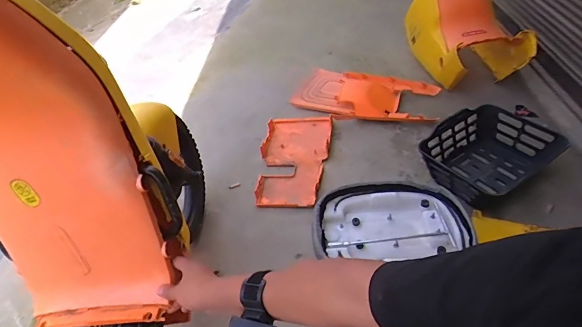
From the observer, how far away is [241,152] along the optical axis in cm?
123.4

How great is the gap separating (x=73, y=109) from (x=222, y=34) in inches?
68.95

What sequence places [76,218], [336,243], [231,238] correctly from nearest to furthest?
[76,218] < [336,243] < [231,238]

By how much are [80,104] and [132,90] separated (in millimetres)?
1497

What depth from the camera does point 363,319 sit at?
0.44 meters

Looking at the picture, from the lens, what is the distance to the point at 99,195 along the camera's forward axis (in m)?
0.56

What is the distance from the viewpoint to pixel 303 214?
1.05 meters

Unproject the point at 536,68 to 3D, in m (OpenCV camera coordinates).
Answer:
(0.907, -0.350, 1.362)

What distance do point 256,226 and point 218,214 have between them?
15.6 centimetres

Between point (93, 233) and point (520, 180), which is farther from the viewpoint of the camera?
point (520, 180)

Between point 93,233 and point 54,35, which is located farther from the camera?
point 93,233

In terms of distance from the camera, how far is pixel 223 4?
2415 millimetres

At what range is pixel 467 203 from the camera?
1004mm

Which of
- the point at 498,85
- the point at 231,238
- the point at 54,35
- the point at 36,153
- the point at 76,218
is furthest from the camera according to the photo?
the point at 498,85

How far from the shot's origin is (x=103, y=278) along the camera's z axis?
0.62m

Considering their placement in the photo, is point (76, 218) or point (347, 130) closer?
point (76, 218)

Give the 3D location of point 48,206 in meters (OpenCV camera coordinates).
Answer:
(-0.375, 0.067, 0.571)

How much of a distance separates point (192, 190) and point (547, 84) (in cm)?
127.9

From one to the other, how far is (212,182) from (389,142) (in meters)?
0.61

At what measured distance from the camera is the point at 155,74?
1913 millimetres

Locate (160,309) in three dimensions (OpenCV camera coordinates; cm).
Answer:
(-22.1, 24.7, 62.3)

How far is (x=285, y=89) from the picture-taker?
151.9 centimetres

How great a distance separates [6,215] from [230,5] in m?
2.12
